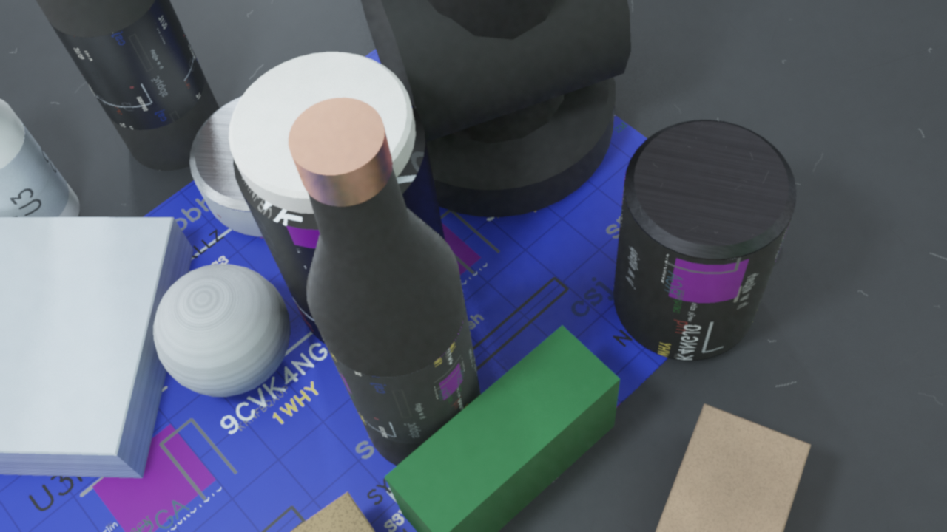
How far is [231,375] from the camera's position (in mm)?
475

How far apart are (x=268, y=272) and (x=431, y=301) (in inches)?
8.37

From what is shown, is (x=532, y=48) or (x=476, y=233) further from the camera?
(x=476, y=233)

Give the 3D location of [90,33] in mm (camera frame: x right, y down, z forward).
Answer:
(-191, -116, 496)

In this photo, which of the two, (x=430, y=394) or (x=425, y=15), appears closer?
(x=430, y=394)

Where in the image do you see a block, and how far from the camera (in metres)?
[509, 441], 0.432 metres

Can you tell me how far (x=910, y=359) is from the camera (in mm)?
501

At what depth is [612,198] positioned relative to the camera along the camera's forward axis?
0.56 m

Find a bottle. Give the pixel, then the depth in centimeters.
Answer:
[381,282], 34.8 centimeters

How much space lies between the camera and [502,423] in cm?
43.6

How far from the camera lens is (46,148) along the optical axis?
0.61 metres

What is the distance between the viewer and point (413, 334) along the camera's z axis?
367mm

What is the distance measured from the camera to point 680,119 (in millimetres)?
588

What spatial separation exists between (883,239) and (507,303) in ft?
0.68

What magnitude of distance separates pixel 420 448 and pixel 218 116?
0.807 feet

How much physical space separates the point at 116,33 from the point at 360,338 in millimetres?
240

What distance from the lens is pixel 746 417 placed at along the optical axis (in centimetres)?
49.2

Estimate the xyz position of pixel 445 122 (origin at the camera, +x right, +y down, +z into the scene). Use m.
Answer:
(-0.014, -0.071, 0.491)
